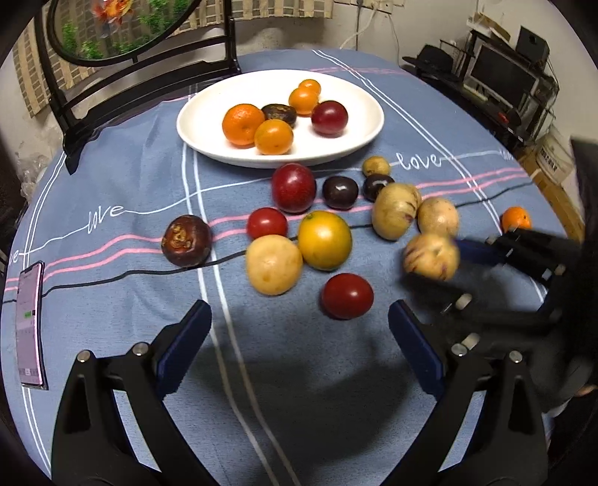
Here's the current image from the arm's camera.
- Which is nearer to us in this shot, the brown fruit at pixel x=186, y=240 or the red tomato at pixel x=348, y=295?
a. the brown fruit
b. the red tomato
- b
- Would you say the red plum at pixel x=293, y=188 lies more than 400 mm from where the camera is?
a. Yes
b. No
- b
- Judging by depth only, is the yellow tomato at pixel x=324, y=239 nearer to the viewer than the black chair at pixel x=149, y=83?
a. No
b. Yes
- b
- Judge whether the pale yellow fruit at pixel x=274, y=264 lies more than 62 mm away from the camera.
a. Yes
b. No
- a
